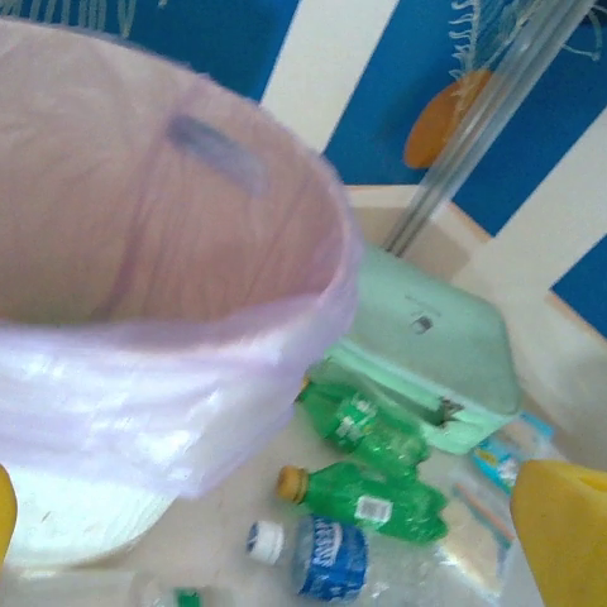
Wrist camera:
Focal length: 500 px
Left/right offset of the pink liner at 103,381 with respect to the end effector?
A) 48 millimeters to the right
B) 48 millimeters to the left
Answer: B
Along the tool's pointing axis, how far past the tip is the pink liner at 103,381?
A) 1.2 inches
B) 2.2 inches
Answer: B
